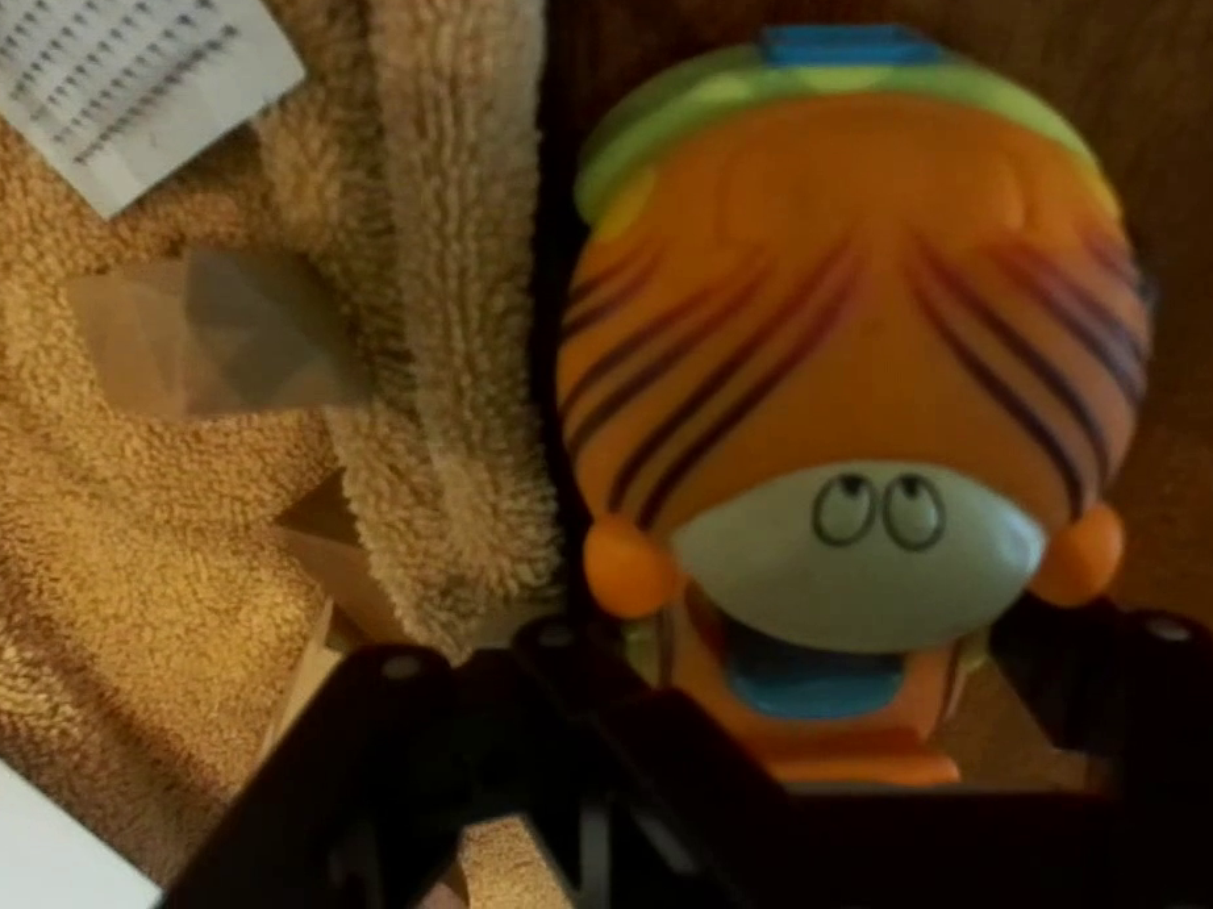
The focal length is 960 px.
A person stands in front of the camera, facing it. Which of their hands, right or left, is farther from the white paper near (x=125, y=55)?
left
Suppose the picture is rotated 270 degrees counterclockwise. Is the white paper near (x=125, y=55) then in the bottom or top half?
top
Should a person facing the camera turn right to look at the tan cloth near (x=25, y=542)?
yes
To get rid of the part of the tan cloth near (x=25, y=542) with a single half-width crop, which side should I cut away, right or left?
left
